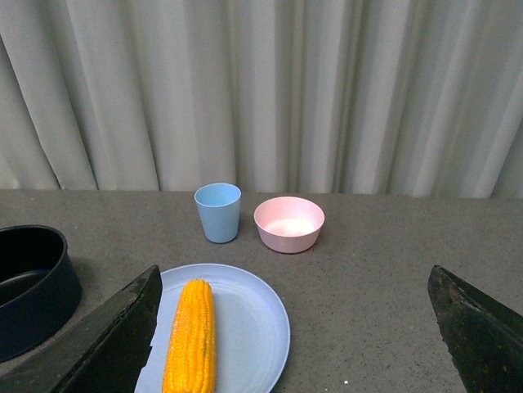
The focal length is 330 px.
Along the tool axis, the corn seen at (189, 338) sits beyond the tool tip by 14.7 centimetres.
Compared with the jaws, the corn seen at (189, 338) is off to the left.
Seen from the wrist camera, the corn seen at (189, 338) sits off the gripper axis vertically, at 22.7 centimetres down.
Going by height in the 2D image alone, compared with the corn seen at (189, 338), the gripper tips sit higher.
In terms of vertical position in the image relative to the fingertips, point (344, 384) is further down.
